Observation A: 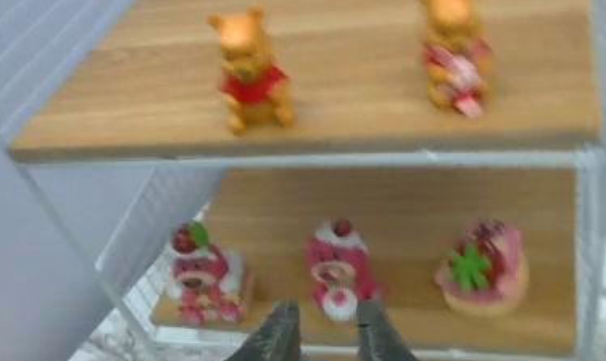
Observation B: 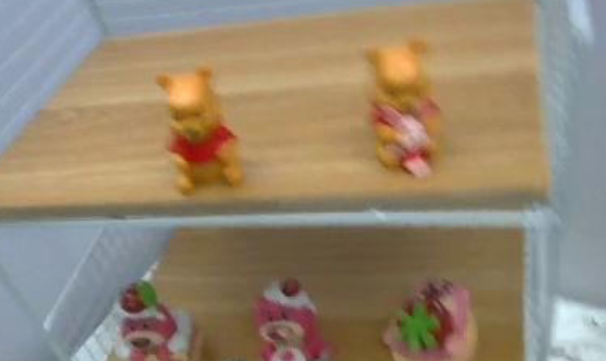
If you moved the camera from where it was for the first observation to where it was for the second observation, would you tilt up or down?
up
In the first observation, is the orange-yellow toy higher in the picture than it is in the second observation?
yes
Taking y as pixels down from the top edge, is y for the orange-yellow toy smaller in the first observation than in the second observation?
yes
